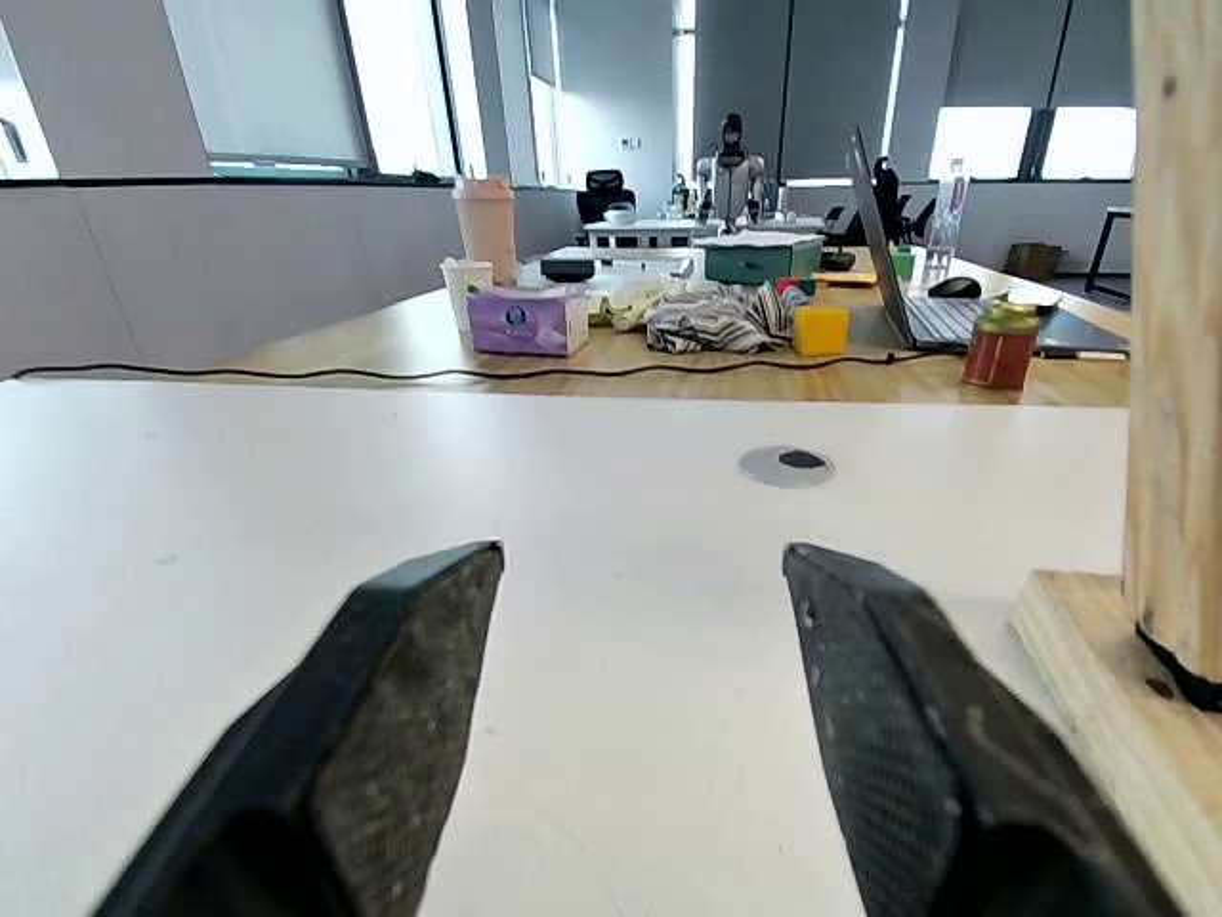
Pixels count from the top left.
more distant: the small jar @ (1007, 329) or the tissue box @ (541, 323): The tissue box
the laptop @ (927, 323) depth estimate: 72.1 cm
